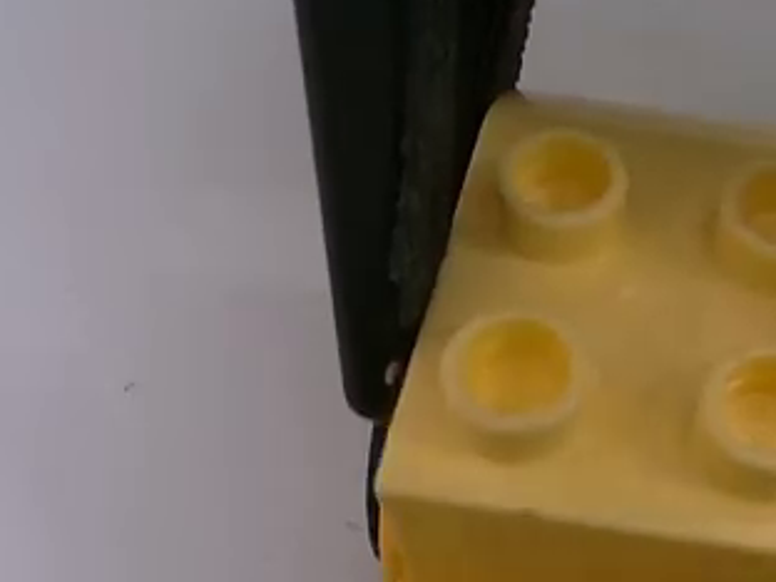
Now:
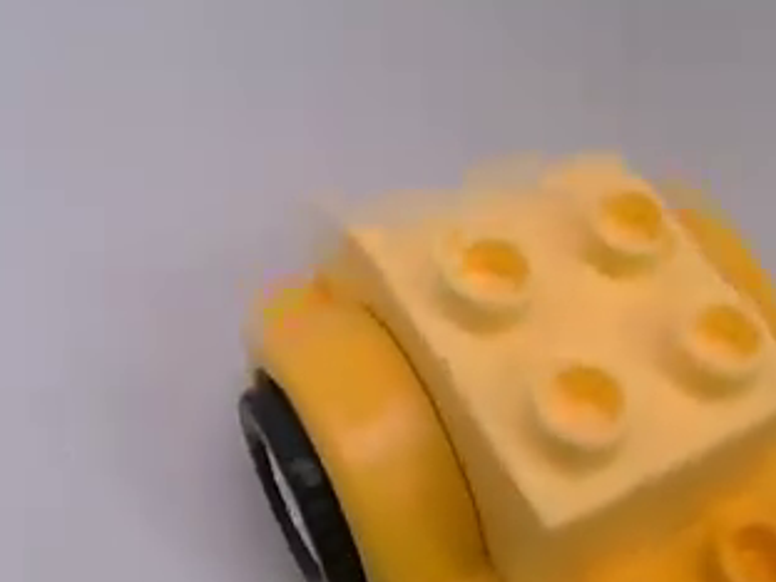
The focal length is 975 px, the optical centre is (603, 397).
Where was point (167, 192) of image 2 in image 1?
out of view
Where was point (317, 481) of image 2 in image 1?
moved
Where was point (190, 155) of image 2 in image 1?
out of view
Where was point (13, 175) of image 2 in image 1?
out of view
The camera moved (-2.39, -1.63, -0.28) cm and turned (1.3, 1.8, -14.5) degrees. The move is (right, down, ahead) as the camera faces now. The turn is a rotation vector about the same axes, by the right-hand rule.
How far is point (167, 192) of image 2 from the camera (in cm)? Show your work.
Match in image 1: out of view, so can't triangulate
Estimated depth: about 14.0 cm
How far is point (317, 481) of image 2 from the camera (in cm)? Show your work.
Match in image 1: it moved, so can't triangulate
Estimated depth: about 9.5 cm
